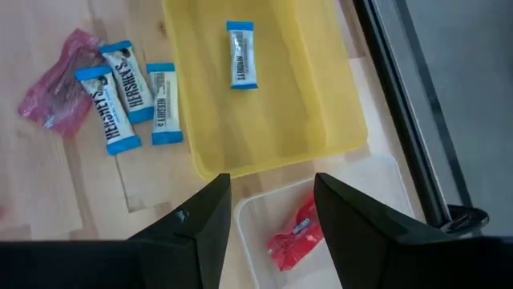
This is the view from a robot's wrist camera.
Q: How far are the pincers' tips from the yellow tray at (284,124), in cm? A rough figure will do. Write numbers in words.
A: twenty-three centimetres
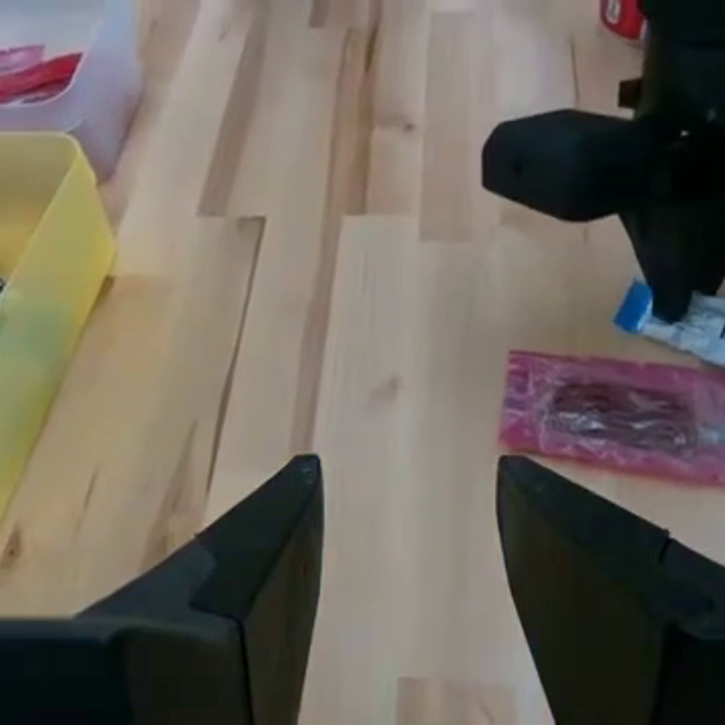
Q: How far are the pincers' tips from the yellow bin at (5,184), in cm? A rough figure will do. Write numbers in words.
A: thirty-four centimetres
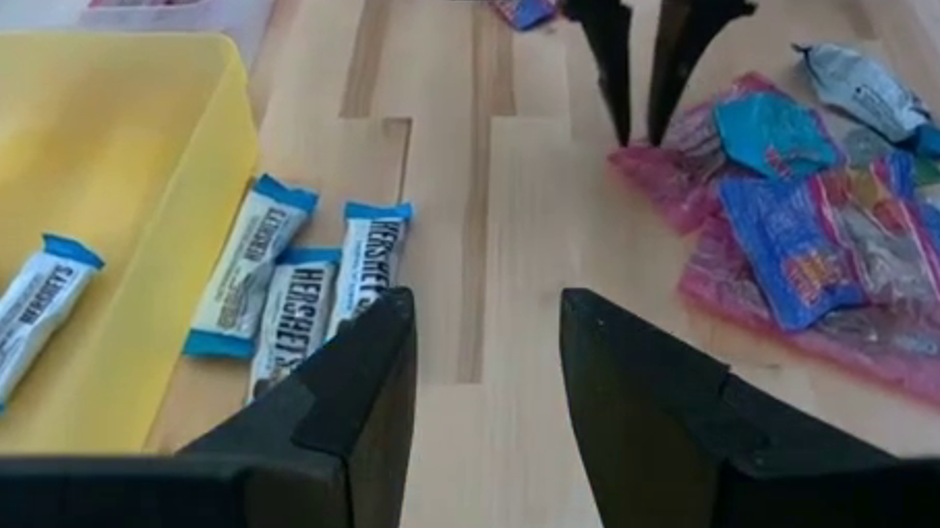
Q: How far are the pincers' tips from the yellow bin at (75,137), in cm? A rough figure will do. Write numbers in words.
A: thirty-six centimetres
